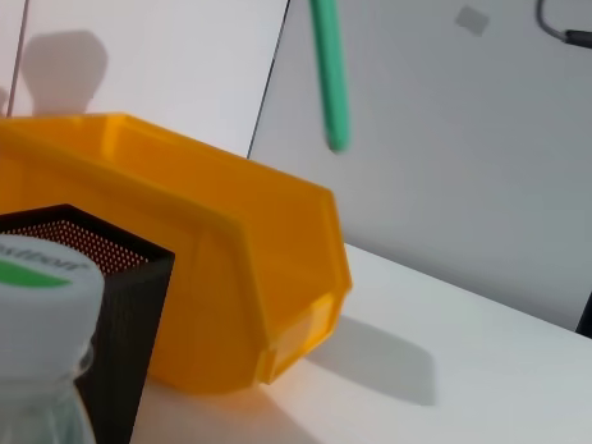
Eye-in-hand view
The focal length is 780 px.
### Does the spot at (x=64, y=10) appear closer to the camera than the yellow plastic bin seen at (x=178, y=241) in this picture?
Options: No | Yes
No

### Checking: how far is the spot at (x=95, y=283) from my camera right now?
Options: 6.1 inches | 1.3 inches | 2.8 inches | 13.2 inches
6.1 inches

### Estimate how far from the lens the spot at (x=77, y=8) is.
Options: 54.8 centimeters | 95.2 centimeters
54.8 centimeters

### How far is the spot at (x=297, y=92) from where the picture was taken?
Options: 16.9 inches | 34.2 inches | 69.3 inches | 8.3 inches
34.2 inches

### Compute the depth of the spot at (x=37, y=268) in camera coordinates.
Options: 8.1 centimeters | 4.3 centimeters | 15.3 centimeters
15.3 centimeters

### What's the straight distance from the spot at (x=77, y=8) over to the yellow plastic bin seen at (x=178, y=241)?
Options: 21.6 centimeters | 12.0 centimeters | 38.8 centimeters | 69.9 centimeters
21.6 centimeters

